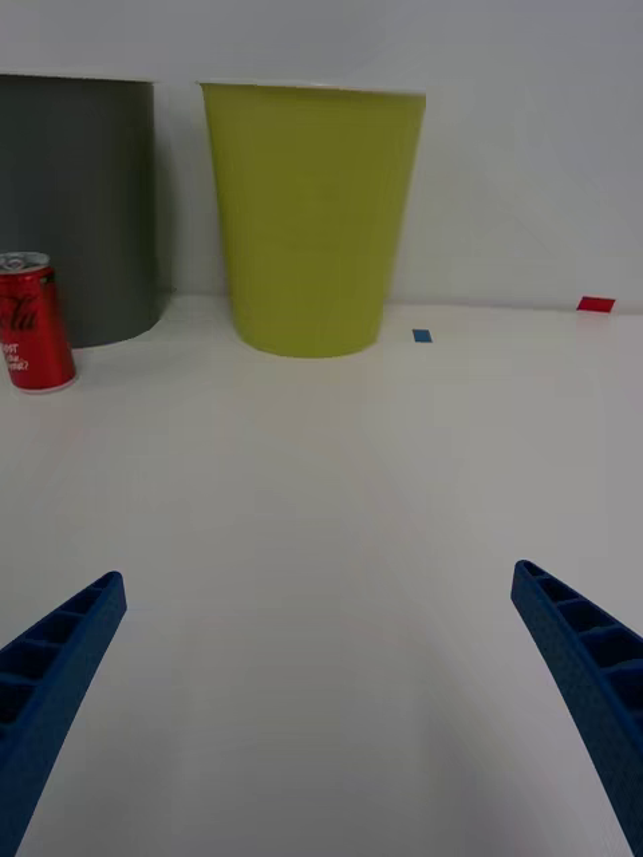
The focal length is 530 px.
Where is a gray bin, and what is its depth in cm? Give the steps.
Pixel: (79, 208)
Opposite edges: (73, 79), (83, 347)
Apparent span = √((83 − 73)² + (347 − 79)²) = 268 px
Actual span ≈ 22.8 cm
Depth = focal length × actual span / apparent span = 530 × 22.8 / 268 = 45.1 cm
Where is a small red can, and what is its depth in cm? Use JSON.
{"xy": [32, 323], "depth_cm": 41.1}
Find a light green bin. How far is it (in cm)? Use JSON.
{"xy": [312, 216], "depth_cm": 44.6}
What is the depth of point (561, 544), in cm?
32.0
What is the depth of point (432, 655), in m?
0.25
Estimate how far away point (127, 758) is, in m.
0.21
